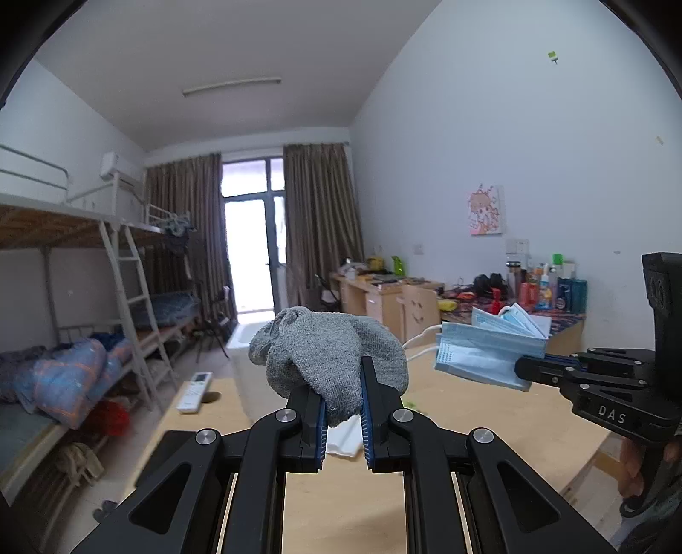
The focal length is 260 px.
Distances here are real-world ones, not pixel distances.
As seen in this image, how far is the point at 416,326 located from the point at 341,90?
121.88 inches

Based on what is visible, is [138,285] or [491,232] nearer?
[491,232]

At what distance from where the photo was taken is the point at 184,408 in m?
0.44

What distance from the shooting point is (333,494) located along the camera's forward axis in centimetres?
26.6

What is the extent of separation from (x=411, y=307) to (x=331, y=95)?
121.05 inches

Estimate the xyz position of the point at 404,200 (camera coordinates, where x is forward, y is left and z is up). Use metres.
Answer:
(2.458, -0.613, 0.965)

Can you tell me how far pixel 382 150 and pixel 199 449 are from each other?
10.633 ft

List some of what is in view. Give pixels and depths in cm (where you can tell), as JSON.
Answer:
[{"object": "grey knitted sock", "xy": [328, 354], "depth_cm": 10.8}, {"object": "wooden table", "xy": [492, 423]}, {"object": "masks", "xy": [486, 354], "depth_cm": 18.4}]

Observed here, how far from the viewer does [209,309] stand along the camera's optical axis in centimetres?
347.3

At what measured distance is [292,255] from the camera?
369.9 centimetres

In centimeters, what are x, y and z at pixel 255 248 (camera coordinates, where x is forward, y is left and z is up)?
(377.2, 132.6, 72.3)

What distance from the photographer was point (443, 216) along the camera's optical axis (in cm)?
187.2

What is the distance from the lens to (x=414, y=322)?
132.2cm

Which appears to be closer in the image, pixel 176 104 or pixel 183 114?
pixel 176 104

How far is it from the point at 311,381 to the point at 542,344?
0.571ft

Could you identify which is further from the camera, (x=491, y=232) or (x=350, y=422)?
(x=491, y=232)

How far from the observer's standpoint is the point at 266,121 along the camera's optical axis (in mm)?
3164

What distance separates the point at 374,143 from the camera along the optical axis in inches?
113.53
